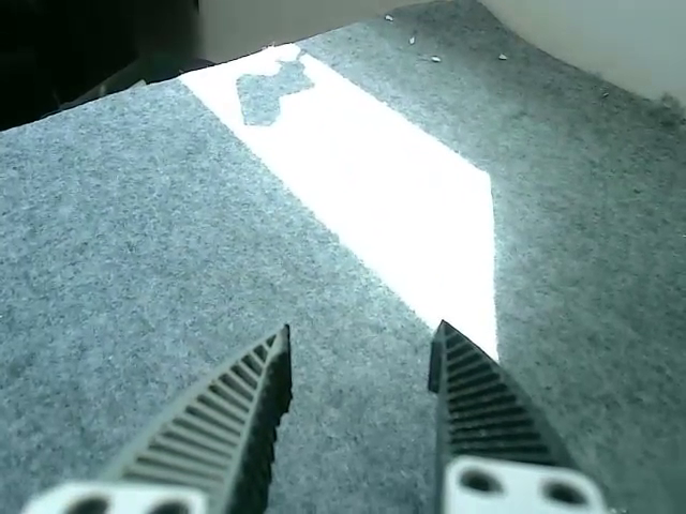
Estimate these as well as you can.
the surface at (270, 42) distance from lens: 923 millimetres.
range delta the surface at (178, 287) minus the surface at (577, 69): -199 millimetres.
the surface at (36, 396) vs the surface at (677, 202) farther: The surface at (677, 202).
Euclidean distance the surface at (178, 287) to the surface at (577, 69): 434 millimetres.
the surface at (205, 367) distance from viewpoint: 247 millimetres.
